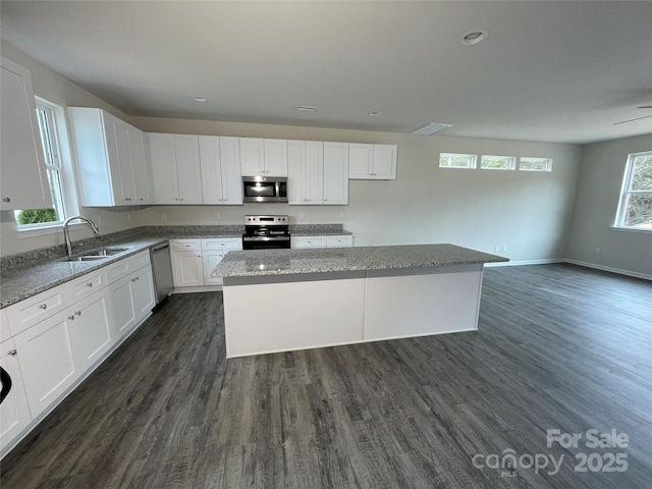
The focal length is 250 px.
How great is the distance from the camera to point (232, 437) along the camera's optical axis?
1.63 m

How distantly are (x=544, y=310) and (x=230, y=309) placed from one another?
165 inches

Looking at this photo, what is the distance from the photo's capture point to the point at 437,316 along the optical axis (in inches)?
114

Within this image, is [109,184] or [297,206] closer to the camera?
[109,184]

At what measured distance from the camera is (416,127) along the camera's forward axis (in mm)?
4527

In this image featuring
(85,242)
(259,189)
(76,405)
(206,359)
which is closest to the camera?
(76,405)

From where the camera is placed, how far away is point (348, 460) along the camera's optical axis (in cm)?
150

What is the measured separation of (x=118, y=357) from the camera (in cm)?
245

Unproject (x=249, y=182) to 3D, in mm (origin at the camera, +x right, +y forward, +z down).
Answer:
(-1287, 4227, -1032)

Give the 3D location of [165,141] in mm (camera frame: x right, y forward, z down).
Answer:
(-2475, 3895, -1595)

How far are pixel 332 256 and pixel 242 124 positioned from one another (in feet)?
10.3

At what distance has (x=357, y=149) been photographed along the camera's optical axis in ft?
14.9

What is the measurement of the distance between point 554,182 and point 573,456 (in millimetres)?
6513

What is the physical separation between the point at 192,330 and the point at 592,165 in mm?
8700

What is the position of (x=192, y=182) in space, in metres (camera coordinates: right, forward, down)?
(-2.16, 4.08, -1.00)

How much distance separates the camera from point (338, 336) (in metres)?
2.68

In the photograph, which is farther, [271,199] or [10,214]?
[271,199]

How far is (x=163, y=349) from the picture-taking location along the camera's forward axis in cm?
258

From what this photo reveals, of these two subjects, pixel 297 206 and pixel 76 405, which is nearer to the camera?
pixel 76 405

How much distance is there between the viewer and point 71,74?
2.62m

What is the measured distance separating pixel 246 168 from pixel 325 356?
125 inches

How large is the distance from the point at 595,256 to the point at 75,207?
954 cm

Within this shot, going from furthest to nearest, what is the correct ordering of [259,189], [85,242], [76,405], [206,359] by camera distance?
1. [259,189]
2. [85,242]
3. [206,359]
4. [76,405]
